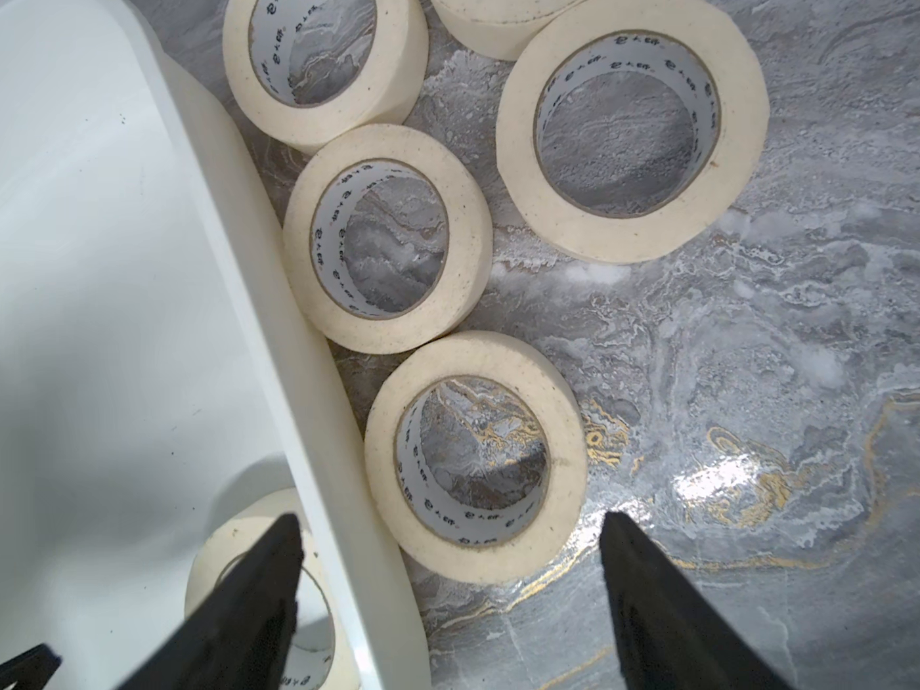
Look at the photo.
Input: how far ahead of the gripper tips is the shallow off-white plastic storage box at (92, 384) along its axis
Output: 19.5 cm or so.
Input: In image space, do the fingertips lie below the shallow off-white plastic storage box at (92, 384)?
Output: Yes.
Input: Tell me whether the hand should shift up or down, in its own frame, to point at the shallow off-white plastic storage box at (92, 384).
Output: Move the gripper down.
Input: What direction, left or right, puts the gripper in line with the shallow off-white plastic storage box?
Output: Pretty sure it's left.
